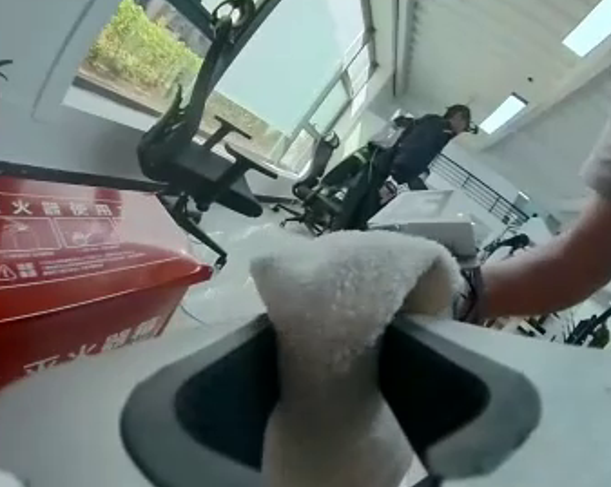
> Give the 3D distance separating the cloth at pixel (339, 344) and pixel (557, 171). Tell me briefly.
About 4.97 m.
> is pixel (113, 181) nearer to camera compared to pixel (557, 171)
Yes.
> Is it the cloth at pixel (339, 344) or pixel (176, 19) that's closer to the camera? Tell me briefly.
The cloth at pixel (339, 344), it seems.
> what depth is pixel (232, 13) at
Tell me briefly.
The camera is 0.80 m from pixel (232, 13).
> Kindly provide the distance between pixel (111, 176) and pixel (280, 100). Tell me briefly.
Close to 1.83 m.
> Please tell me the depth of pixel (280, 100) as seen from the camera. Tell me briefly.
Approximately 2.48 m.
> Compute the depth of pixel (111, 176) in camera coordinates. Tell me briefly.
1.23 m from the camera.
